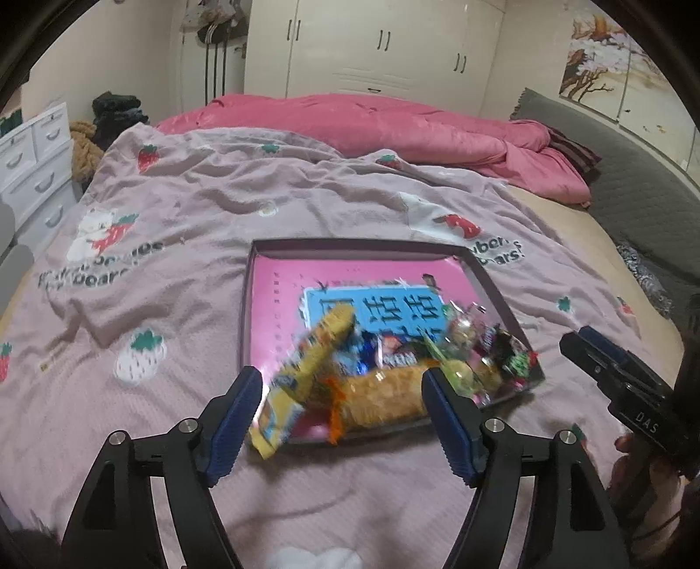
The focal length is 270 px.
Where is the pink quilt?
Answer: The pink quilt is on the far end of the bed, in front of the white cupboards.
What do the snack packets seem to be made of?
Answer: Shiny plastic film
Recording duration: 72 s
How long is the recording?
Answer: 72 seconds
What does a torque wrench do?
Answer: It tightens a bolt or nut to a set torque.
does the orange packet at (385, 398) exceed 90 millimeters in distance from the camera
Answer: Yes.
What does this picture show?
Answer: Black gripper jaws are in front of a bed where a shallow tray of packaged snacks and sweets sits on a strawberry-patterned cover.
